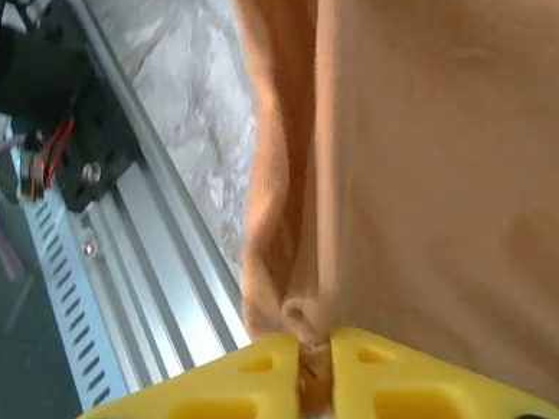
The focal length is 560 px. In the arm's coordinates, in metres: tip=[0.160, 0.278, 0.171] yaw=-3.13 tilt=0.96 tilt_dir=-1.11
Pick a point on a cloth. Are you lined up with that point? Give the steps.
Cloth: at (510, 176)
Where the gripper would land if lowered straight down: (529, 360)
Error right in the picture ≈ 0.022 m (measured in the arm's xy plane; from this camera angle, the point appears left of the landing spot)
Error up in the picture ≈ 0.047 m
Picture right, in the arm's axes = (cos(yaw), sin(yaw)) = (cos(-3.13), sin(-3.13)) = (-1.000, -0.012)
Picture up, in the arm's axes = (-sin(yaw), cos(yaw)) = (0.012, -1.000)
Move = error right × picture right + error up × picture up = 0.022 × (-1.000, -0.012) + 0.047 × (0.012, -1.000) = (-0.021, -0.047) m
Target = tip + move = (0.160, 0.278) + (-0.021, -0.047) = (0.139, 0.231) m
Distance to move = √((-0.021)² + (-0.047)²) = 0.051 m
Lined up (within 0.02 m)? 0.051 ≥ 0.02, so no
